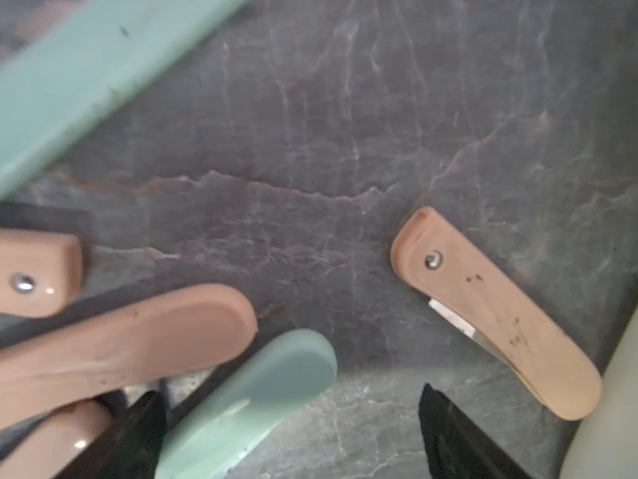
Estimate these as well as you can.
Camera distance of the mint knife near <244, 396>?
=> Approximately 9.1 cm.
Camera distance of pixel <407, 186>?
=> Approximately 10.0 cm.
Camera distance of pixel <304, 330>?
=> Approximately 10.0 cm.
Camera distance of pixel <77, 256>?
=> Approximately 7.6 cm.
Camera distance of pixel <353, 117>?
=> Approximately 9.2 cm.
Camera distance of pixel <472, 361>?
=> Approximately 11.9 cm.
